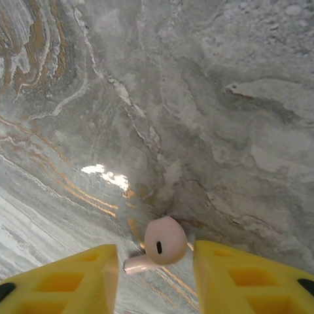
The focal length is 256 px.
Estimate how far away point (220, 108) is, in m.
0.078
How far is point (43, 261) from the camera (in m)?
0.123
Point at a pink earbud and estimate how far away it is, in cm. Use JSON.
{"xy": [164, 241], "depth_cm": 8.5}
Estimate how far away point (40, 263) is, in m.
0.124
